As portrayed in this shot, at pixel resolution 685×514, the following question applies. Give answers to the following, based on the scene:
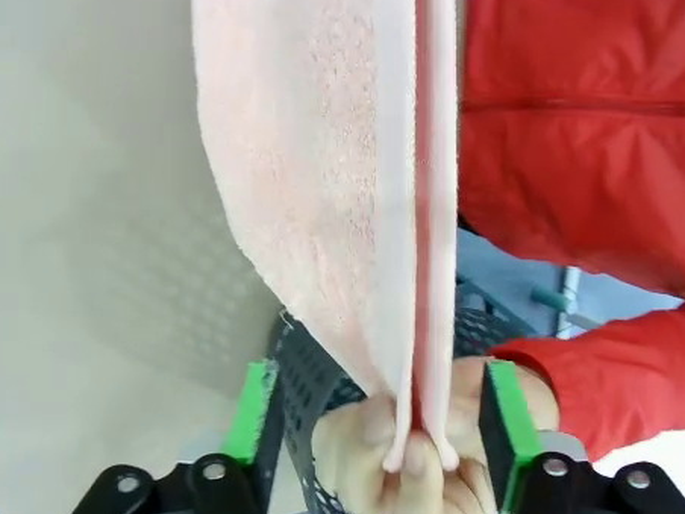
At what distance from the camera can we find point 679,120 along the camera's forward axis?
0.390m

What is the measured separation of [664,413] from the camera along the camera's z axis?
1.235ft

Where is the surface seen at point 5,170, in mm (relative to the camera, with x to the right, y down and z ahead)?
(-323, -82, 451)

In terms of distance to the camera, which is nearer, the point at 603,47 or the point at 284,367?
the point at 603,47

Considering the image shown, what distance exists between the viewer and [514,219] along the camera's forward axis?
62.9cm

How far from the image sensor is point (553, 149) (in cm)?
51.1

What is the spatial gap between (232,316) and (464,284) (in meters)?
1.298

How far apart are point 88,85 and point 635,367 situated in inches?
21.01

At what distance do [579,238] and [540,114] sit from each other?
136mm

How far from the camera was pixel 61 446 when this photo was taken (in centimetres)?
53.5

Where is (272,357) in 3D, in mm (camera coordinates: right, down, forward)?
(-76, 107, 580)

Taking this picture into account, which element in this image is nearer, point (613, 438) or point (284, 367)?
point (613, 438)

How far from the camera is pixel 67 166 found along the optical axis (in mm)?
475

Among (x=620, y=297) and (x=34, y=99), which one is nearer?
(x=34, y=99)

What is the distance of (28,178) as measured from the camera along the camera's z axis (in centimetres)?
46.1

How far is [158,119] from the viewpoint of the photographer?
499mm

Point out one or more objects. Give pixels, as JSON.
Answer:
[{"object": "towel", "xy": [328, 108]}]

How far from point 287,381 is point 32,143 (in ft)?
1.091
